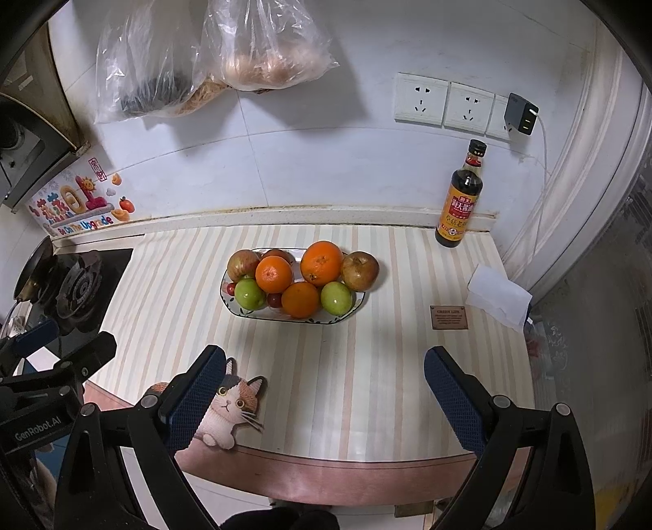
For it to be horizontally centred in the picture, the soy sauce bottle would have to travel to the left.
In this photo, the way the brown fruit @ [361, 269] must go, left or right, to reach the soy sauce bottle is right.
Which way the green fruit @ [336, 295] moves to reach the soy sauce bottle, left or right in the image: right.
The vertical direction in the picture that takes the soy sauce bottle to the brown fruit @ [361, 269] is down.
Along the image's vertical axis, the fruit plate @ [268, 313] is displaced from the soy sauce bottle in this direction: down.
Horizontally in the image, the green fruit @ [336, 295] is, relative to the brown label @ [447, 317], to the left.
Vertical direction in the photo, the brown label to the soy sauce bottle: up.
